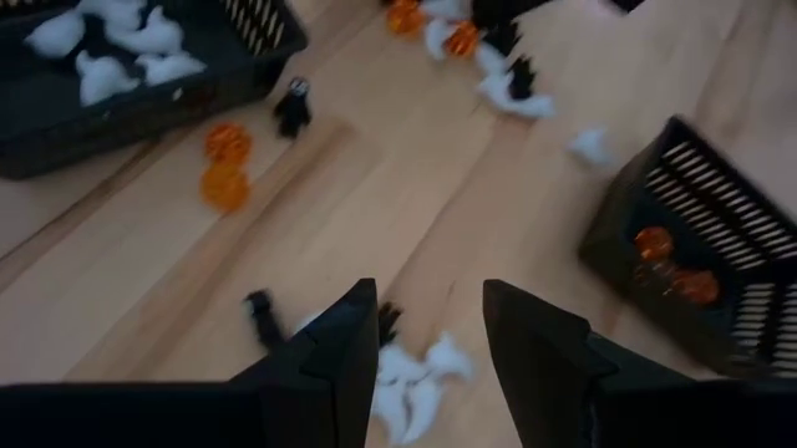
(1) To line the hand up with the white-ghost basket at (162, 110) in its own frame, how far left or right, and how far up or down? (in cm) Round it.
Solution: Move 12 cm to the left and 4 cm up.
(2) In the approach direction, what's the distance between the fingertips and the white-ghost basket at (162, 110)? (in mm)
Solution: The white-ghost basket at (162, 110): 93 mm.
